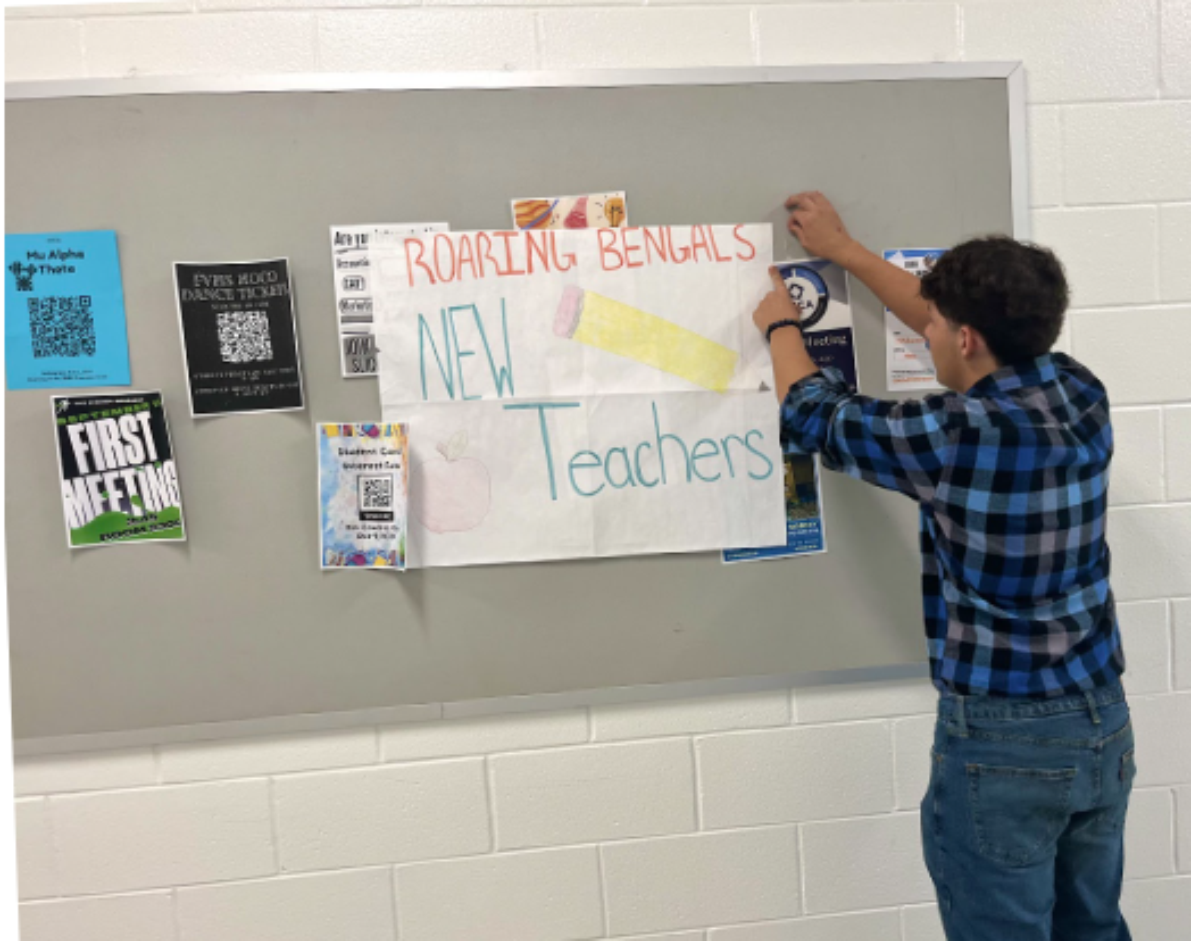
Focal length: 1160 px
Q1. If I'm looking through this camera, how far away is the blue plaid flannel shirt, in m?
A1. 1.76 m

